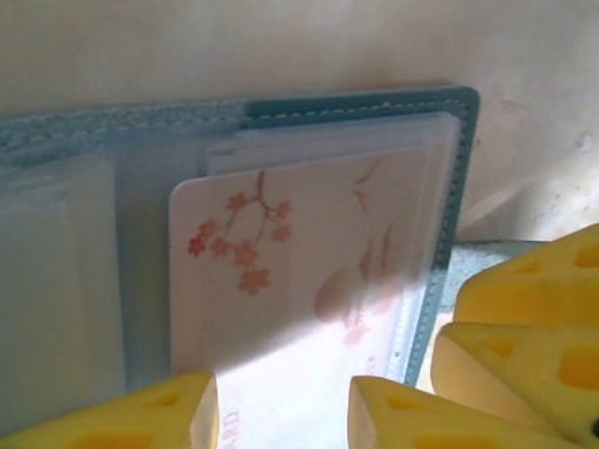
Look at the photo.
In the comparison between pixel 170,433 and pixel 407,353, the closer to the camera is pixel 170,433.
Pixel 373,44 lies at a distance from pixel 549,148 of about 7.7 centimetres.
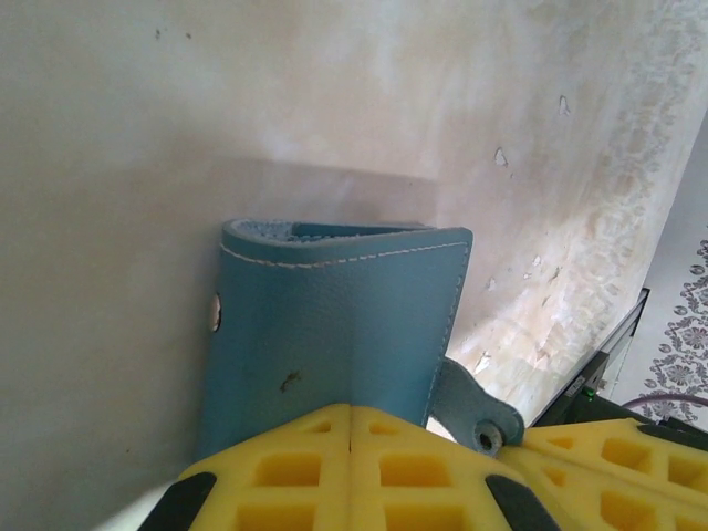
In the comparison between pixel 108,134 and pixel 647,506, the closer to the camera is pixel 108,134.
Pixel 63,256 lies at a distance from pixel 108,134 of about 1.8 centimetres.
